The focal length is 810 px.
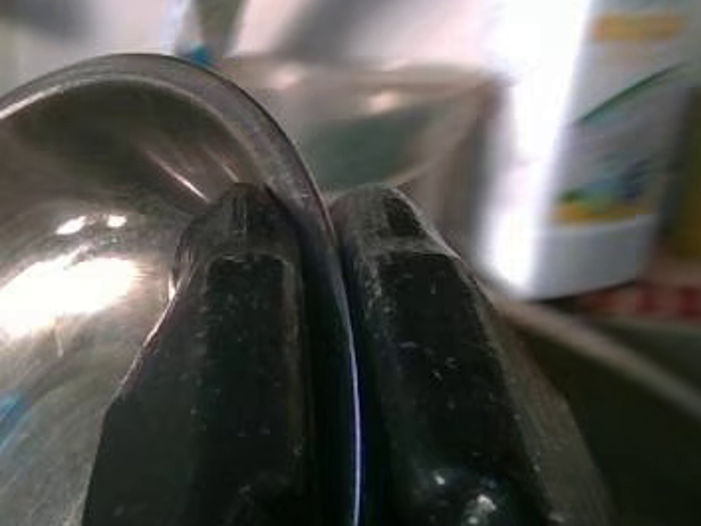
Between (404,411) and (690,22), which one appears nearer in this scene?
(404,411)

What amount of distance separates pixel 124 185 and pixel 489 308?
0.356ft

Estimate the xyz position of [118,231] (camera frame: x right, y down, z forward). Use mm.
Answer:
(-51, -7, 170)

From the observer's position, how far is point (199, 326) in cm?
6.8

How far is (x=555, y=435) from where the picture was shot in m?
0.07

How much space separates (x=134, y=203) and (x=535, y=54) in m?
0.23

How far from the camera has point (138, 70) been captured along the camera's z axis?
137mm

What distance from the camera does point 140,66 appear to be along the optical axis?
0.450 ft

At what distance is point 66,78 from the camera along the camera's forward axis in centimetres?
14.7

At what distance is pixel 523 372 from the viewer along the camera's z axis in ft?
0.23

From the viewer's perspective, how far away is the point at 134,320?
16.3 centimetres

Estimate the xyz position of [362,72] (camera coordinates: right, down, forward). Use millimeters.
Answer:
(5, -87, 359)

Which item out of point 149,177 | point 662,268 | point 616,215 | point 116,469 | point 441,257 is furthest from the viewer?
point 662,268

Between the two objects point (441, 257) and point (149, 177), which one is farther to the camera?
point (149, 177)

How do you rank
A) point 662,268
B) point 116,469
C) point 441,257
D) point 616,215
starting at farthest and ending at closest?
point 662,268 > point 616,215 > point 441,257 > point 116,469

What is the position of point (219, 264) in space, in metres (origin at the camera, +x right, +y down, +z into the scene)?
(-0.013, 0.000, 0.075)

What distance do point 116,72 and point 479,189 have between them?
26.6 cm

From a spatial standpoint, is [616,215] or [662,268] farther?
[662,268]

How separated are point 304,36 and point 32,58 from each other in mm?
163

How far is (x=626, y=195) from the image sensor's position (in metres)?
0.37

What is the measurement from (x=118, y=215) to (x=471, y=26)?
0.30m

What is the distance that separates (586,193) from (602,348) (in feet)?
0.24

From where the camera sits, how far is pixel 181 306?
0.07m
